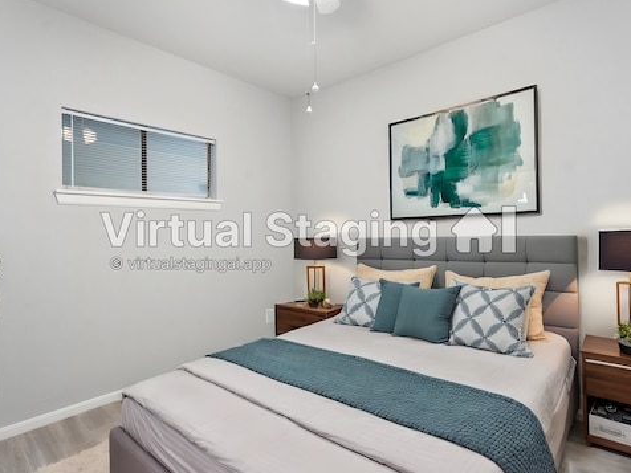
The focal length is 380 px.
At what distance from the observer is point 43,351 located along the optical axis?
8.35 ft

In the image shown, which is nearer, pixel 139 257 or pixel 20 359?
pixel 20 359

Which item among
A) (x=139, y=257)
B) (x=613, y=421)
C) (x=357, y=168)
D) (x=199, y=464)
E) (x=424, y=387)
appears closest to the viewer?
(x=199, y=464)

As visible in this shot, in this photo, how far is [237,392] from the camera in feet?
5.54

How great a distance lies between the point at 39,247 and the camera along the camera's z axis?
2533 mm

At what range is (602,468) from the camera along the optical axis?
204 centimetres

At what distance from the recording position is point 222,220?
3.65 m

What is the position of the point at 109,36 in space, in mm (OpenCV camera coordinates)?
(-1581, -1535, 2874)

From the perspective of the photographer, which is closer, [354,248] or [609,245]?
[609,245]

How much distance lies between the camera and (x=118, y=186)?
3.04 m

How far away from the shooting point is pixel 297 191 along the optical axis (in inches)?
171

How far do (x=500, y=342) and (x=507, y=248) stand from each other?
87 cm

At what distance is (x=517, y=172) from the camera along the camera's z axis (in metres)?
2.77

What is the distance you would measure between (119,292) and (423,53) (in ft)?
10.5

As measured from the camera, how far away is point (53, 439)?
2387 millimetres

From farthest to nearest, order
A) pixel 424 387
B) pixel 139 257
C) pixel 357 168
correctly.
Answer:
pixel 357 168 → pixel 139 257 → pixel 424 387

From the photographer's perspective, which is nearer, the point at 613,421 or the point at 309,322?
the point at 613,421

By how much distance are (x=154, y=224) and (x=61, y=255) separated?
711 millimetres

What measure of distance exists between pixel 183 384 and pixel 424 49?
10.3 ft

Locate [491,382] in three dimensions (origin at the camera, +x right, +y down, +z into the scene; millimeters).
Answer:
(825, 685, 1780)

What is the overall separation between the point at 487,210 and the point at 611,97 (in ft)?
3.33

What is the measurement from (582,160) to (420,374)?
1.84 m

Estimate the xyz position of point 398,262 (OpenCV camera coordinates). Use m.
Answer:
(0.73, 0.23, 3.35)
